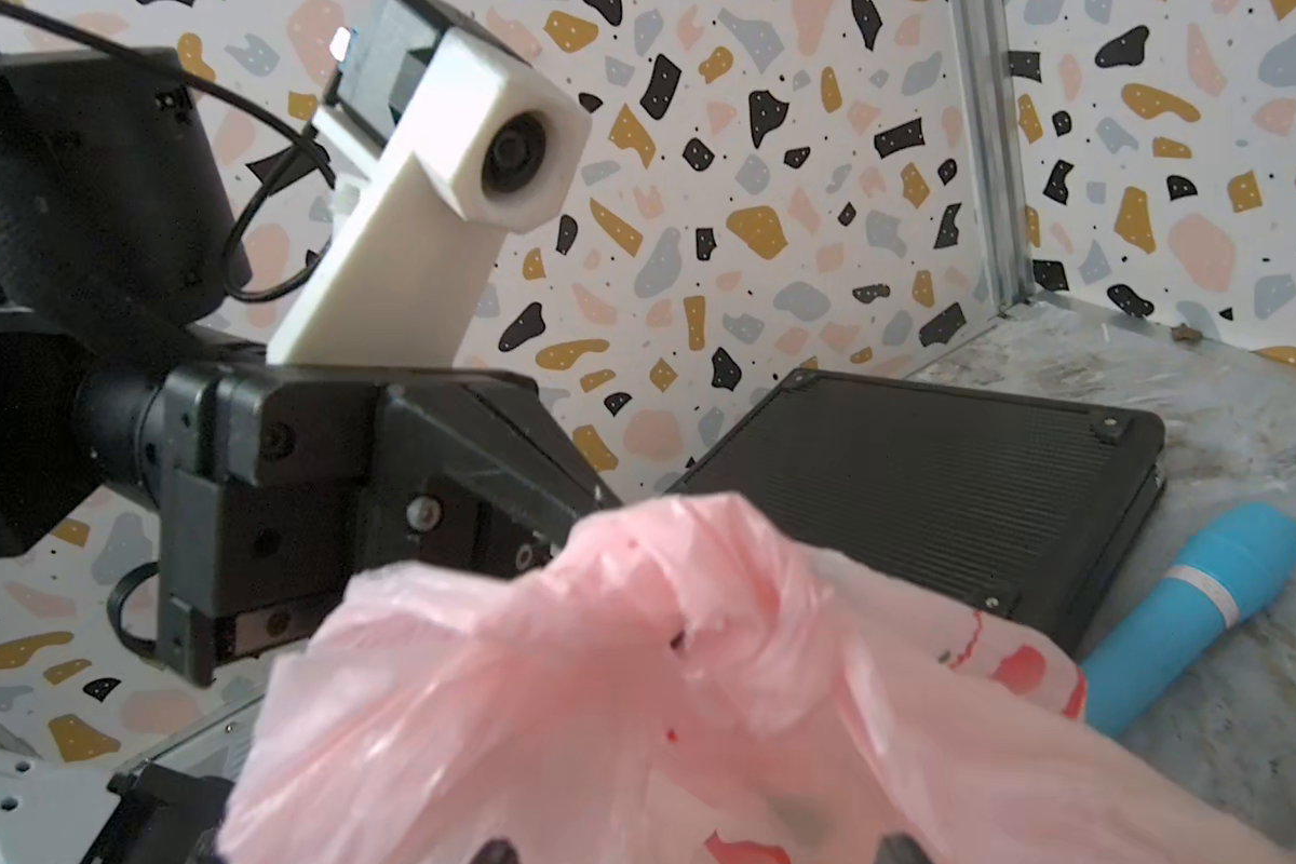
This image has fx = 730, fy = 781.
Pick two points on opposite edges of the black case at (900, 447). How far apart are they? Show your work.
Real size ≈ 29.0 cm
Edges: (771, 395), (1132, 541)
Size in pixels = √((1132 - 771)² + (541 - 395)²) = 389 px
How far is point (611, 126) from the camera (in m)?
0.61
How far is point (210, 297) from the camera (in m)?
0.20
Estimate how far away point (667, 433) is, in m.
0.72
